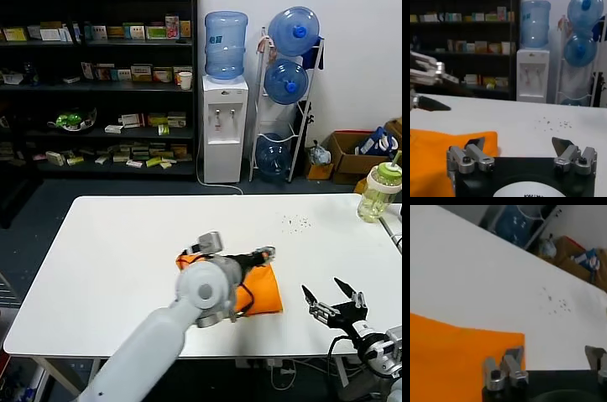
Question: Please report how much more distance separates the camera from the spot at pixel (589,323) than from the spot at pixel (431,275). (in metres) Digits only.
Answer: 0.191

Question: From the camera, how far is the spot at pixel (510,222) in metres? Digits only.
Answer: 1.658

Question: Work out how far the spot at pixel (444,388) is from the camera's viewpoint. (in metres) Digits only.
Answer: 0.292

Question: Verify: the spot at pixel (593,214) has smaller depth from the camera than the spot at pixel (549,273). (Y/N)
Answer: N

